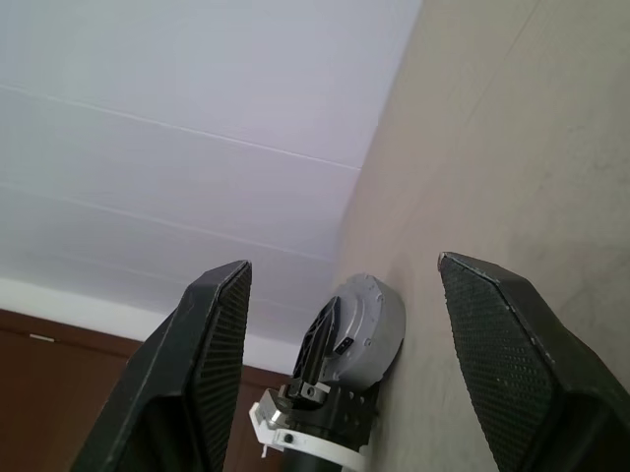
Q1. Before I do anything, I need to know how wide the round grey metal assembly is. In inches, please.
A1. Around 1.7in, I'd say.

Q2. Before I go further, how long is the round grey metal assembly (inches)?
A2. Approximately 2.9in.

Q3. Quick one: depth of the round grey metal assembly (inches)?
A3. 9.6in.

